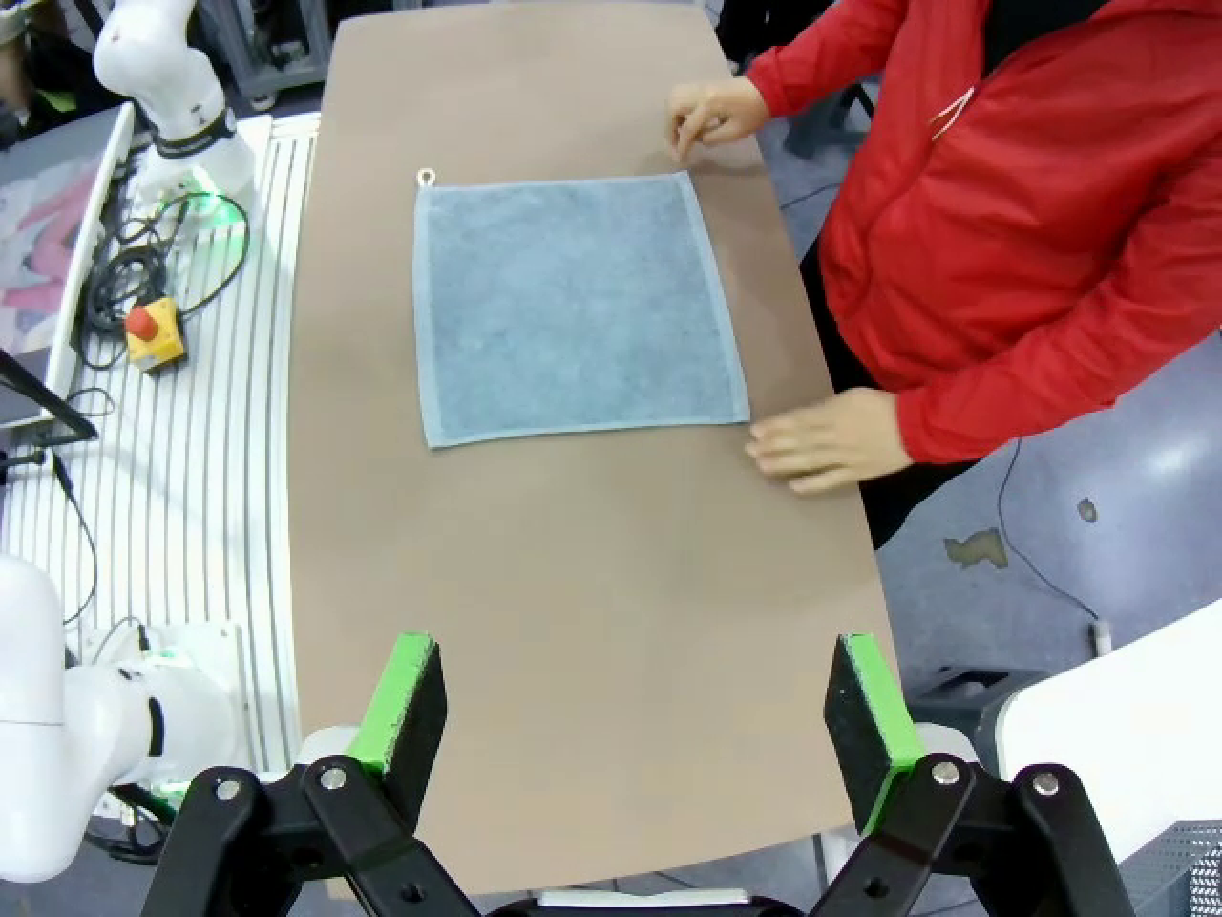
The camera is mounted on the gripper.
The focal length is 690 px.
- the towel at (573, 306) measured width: 13.9 inches
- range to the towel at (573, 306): 29.7 inches
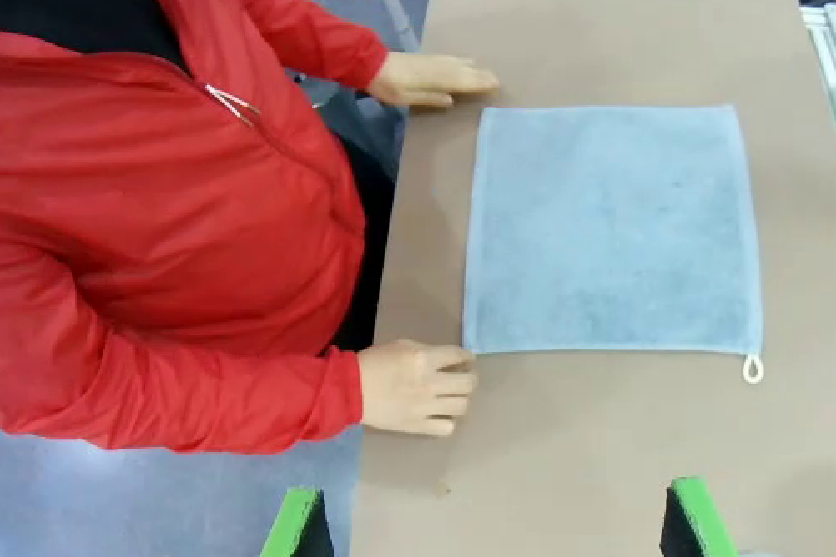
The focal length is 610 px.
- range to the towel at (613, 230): 28.2 inches
